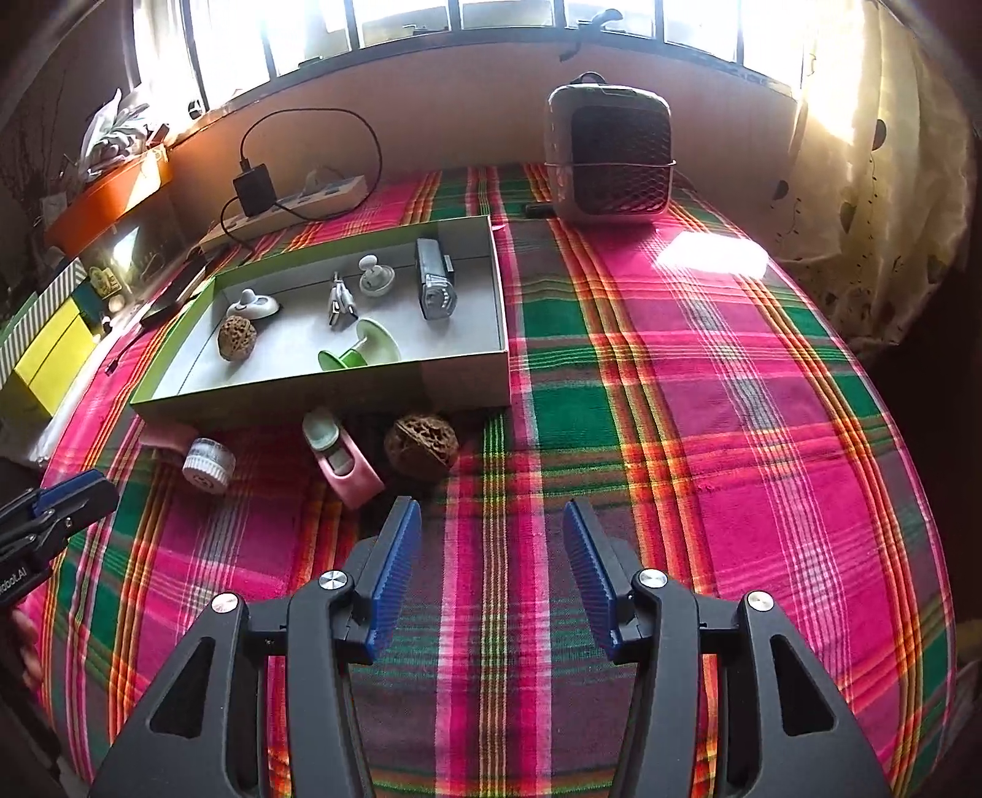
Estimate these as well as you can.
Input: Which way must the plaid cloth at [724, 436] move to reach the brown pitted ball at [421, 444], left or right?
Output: Left
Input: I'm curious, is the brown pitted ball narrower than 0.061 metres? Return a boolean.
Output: True
